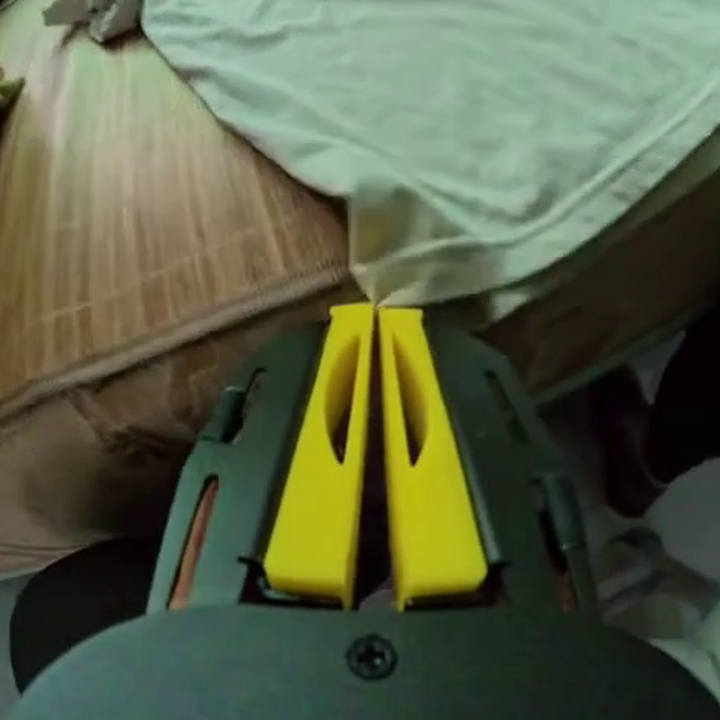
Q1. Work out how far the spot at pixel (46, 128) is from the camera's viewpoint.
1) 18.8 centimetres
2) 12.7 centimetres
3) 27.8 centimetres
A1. 3

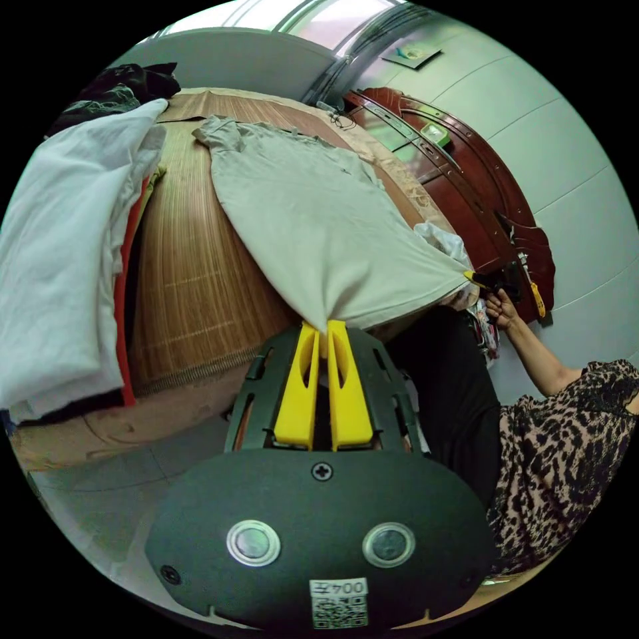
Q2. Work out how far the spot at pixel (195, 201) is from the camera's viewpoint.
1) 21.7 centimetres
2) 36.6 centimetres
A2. 1

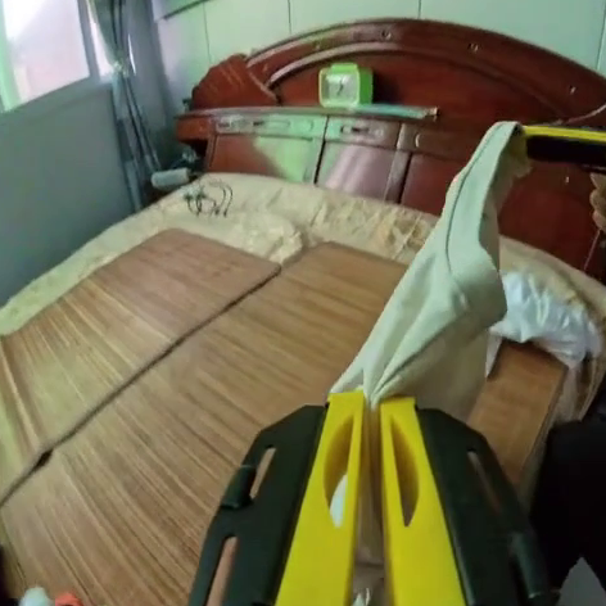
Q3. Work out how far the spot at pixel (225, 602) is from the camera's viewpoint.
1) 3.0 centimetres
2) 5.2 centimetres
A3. 2

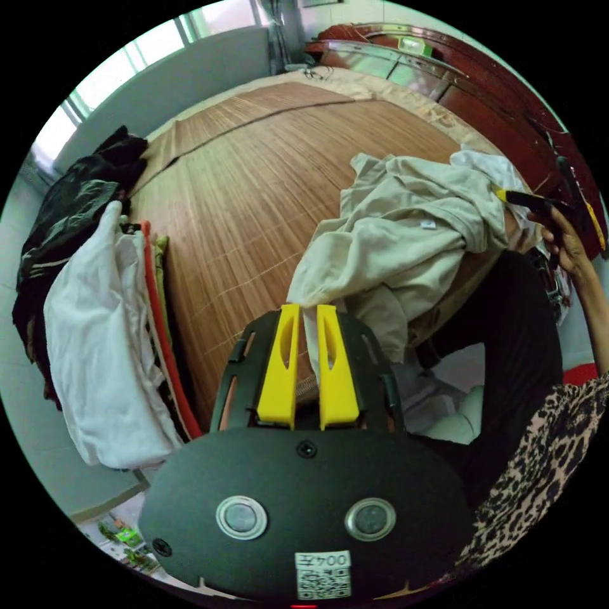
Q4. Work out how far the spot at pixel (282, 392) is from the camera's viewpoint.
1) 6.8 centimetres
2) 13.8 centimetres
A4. 1

